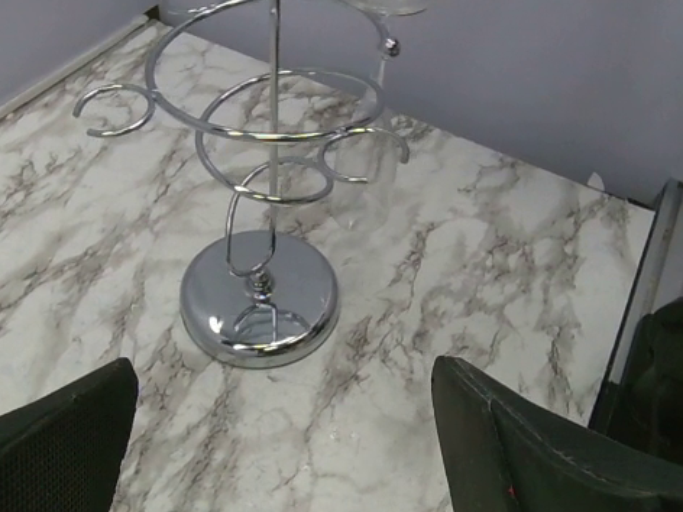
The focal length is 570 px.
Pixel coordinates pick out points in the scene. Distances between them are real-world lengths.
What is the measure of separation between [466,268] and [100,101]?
1.597 feet

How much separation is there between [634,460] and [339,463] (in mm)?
381

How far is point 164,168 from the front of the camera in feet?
2.077

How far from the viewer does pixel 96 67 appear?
750mm

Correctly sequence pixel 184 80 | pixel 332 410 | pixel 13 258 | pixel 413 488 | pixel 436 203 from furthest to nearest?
pixel 184 80 → pixel 436 203 → pixel 13 258 → pixel 332 410 → pixel 413 488

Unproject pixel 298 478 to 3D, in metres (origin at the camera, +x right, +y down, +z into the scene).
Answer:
(-0.033, 0.171, 0.423)

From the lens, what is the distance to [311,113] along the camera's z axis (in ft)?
2.357

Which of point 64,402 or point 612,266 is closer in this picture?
point 64,402

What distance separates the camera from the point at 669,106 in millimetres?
624

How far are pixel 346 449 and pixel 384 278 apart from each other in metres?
0.179

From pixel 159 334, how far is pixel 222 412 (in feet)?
0.317

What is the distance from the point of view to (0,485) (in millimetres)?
78

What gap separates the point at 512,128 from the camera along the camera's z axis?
72.1 cm

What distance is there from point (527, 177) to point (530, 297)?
0.176m

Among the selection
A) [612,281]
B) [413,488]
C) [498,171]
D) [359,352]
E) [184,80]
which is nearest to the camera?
[413,488]

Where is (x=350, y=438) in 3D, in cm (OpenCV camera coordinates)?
(0.7, 14.7, 44.8)

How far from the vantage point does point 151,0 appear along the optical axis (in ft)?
2.833

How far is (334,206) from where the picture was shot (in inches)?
24.30

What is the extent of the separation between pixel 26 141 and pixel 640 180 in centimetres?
71.8

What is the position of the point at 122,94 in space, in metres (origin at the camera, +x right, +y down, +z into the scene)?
(-0.276, -0.202, 0.714)

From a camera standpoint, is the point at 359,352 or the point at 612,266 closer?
the point at 359,352

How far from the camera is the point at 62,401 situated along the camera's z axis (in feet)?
0.339

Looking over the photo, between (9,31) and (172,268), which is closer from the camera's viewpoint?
(172,268)
